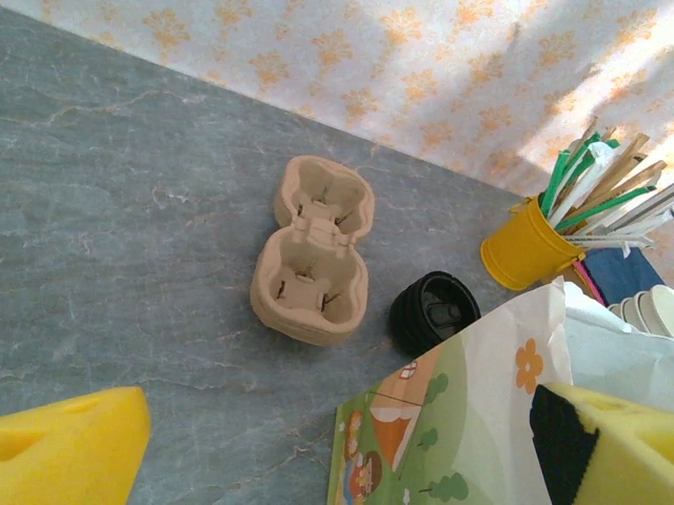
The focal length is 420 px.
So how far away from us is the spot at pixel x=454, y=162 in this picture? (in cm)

about 72.3 cm

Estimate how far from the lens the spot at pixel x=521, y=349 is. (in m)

about 0.205 m

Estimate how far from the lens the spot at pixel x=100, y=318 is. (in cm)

about 35.5 cm

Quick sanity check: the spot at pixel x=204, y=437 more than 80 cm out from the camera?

nope

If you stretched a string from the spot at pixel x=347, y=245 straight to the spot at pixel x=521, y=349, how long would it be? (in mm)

about 241 mm

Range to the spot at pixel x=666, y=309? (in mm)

about 426 mm

